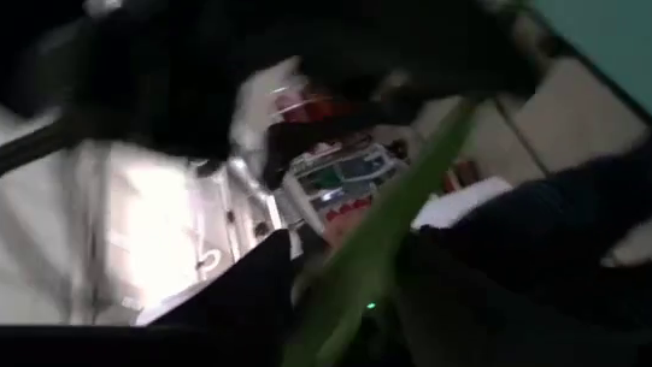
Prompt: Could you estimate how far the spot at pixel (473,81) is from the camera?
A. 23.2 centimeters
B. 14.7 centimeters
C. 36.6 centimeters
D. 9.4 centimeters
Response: D.

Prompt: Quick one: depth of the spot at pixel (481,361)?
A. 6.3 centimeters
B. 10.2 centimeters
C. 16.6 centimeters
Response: A.

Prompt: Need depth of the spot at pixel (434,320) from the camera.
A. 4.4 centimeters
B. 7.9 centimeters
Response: B.

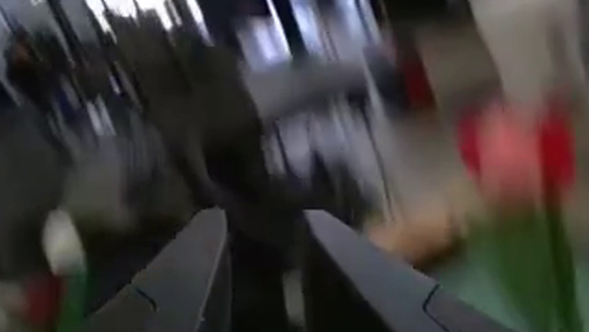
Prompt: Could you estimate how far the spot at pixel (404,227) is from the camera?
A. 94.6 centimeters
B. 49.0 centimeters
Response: A.

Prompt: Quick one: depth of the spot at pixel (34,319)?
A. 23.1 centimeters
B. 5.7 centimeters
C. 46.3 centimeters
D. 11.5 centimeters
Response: C.

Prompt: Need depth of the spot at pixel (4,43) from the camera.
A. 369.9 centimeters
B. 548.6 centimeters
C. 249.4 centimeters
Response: A.

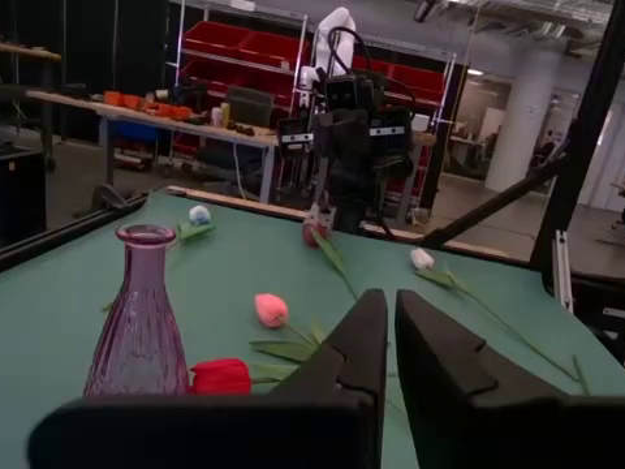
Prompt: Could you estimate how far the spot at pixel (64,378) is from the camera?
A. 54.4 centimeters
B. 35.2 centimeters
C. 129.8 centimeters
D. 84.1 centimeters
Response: B.

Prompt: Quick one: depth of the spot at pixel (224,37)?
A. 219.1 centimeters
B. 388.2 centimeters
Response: B.

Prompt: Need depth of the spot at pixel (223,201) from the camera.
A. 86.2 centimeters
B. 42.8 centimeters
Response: A.

